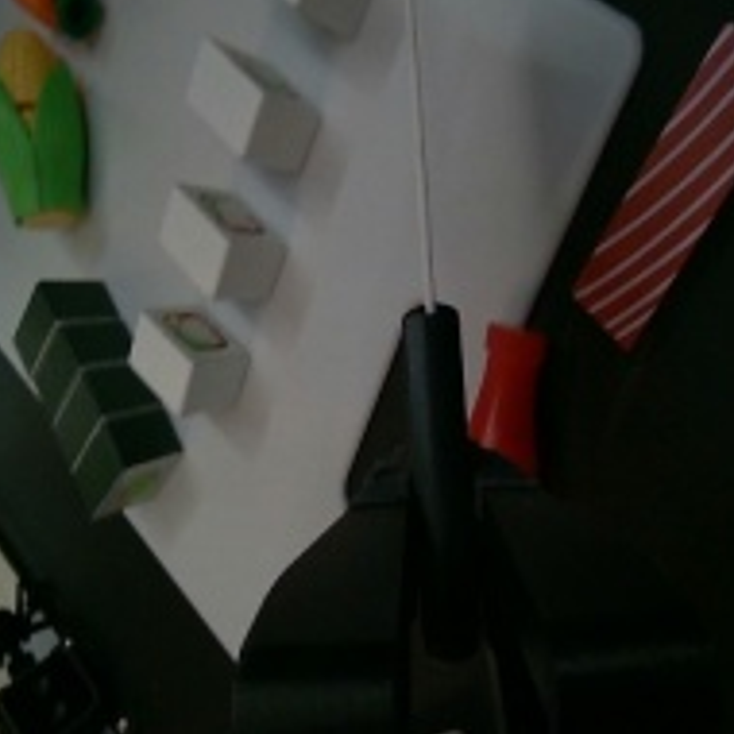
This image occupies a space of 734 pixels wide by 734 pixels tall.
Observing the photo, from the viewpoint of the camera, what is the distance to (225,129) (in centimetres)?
23.5

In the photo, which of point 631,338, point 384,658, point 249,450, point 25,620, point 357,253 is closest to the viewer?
point 384,658

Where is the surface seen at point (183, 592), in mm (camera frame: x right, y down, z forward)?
(-97, 91, 328)

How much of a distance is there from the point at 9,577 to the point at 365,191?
1.131ft

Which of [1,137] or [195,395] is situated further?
[1,137]

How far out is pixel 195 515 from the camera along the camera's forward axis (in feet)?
1.032

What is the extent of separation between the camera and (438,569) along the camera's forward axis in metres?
0.110

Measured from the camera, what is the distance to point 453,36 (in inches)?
8.77

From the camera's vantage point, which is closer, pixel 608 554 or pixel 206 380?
pixel 608 554

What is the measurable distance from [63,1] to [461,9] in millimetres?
205

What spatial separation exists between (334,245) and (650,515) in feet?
0.478

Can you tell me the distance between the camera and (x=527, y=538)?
9.4cm

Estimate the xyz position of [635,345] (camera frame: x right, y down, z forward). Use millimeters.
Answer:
(90, -5, 198)

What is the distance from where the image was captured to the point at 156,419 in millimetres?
310

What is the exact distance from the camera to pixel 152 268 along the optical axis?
12.44 inches

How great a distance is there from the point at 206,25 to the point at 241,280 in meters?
0.097

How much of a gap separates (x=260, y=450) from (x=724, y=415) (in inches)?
7.63

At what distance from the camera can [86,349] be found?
0.994 ft

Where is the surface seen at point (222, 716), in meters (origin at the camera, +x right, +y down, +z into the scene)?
(-0.076, 0.138, 0.319)

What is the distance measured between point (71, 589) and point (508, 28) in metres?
0.353

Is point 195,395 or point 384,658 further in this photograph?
point 195,395

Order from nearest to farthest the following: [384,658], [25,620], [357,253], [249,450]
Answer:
[384,658] < [357,253] < [249,450] < [25,620]

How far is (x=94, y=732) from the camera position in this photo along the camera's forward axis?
0.369 metres
